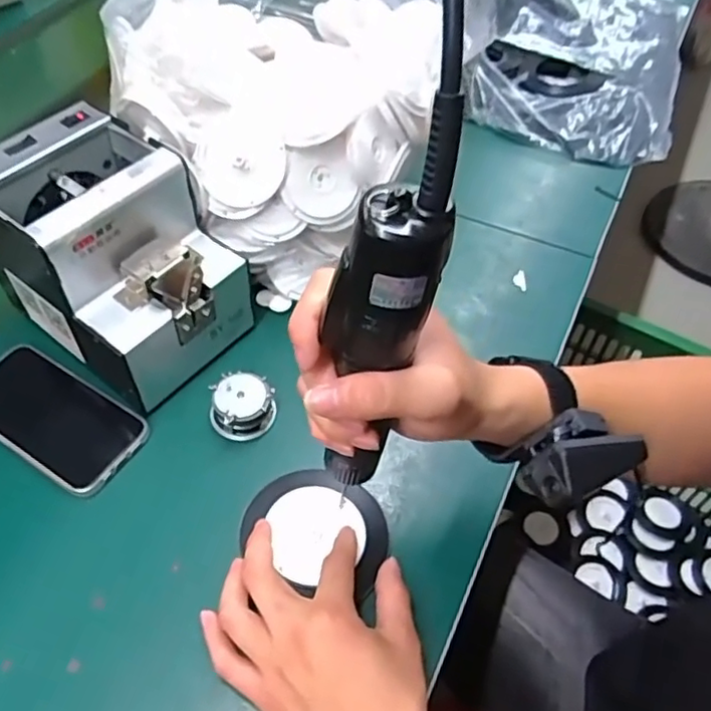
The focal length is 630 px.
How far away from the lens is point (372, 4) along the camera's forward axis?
1.848ft

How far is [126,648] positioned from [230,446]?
6.12 inches

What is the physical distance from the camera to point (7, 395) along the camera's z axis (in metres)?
0.480

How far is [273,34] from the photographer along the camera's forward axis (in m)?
0.602

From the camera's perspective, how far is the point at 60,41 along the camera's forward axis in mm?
938

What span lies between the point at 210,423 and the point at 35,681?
20.5cm

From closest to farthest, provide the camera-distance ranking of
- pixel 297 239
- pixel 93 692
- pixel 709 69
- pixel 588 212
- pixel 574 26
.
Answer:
pixel 93 692 → pixel 297 239 → pixel 588 212 → pixel 574 26 → pixel 709 69

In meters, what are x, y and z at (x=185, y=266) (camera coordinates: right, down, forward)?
(-0.125, -0.065, 0.458)

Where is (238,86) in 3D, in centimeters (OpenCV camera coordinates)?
(-11.3, -25.5, 60.4)

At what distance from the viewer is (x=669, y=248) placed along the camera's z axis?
1.699 metres

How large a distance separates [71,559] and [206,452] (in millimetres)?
118

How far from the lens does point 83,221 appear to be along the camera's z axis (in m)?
0.413

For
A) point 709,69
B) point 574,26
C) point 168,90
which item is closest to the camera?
point 168,90

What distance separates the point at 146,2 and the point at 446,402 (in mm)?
360

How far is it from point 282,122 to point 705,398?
464mm

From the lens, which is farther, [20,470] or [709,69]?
[709,69]

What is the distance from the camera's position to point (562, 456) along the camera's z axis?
1.092 feet

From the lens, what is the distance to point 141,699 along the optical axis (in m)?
0.364

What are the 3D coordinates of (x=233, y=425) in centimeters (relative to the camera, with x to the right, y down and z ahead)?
(-9.2, 5.2, 46.8)

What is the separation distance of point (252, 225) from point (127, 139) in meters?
0.115

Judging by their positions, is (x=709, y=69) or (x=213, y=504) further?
(x=709, y=69)

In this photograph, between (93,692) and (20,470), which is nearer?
(93,692)

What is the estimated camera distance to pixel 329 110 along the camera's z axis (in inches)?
25.97
